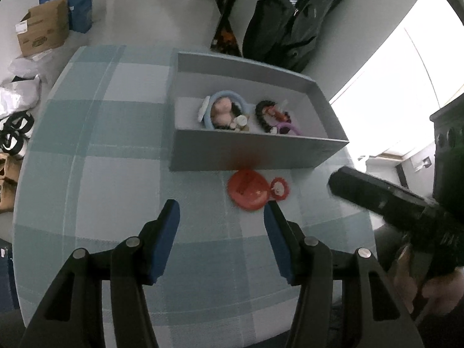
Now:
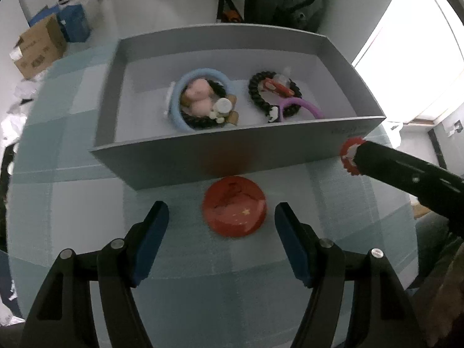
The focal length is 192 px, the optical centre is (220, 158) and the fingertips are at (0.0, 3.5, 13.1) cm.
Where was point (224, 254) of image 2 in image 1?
[238, 224]
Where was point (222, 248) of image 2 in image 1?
[237, 219]
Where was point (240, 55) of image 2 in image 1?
[255, 86]
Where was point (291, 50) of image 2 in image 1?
[290, 89]
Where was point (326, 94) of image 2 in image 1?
[309, 122]
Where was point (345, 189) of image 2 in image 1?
[316, 190]
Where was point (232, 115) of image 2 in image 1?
[245, 128]
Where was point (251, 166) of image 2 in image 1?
[257, 165]
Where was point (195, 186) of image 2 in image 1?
[215, 174]
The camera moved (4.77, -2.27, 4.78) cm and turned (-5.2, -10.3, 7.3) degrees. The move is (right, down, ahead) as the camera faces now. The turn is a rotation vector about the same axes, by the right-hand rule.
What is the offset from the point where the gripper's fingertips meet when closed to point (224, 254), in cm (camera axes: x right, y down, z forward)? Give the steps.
In image 1: (238, 224)
Lens distortion: small
Corrected for the turn = (238, 224) rotated by (5.2, 10.3, -7.3) degrees = (280, 202)
Parallax in x = 280 − 224 = 56 px
Pixels from centre = 280 − 220 = 60 px
Depth = (focal length × move right − pixels from centre × move ahead) ÷ parallax = (192 × 4.77 − 60 × 4.78) ÷ 56 = (915.84 − 286.8) ÷ 56 = 629.04 ÷ 56 = 11.2 cm
Right of the camera ≈ 0.2 cm
Down from the camera ≈ 6.2 cm
Offset = (right, down, depth) − fingertips = (0.2, 6.2, 11.2) − (0.0, 3.5, 13.1) = (0.2, 2.7, -1.9) cm
Would closing now pinch that exact spot? no
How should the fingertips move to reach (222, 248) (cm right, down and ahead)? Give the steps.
In image 1: (237, 219)
Lens distortion: small
Corrected for the turn = (237, 219) rotated by (5.2, 10.3, -7.3) degrees = (279, 197)
Parallax in x = 279 − 222 = 57 px
Pixels from centre = 279 − 220 = 59 px
Depth = (focal length × move right − pixels from centre × move ahead) ÷ parallax = (192 × 4.77 − 59 × 4.78) ÷ 57 = (915.84 − 282.02) ÷ 57 = 633.82 ÷ 57 = 11.1 cm
Right of the camera ≈ 0.1 cm
Down from the camera ≈ 5.7 cm
Offset = (right, down, depth) − fingertips = (0.1, 5.7, 11.1) − (0.0, 3.5, 13.1) = (0.1, 2.2, -2.0) cm
Would closing now pinch that exact spot? maybe
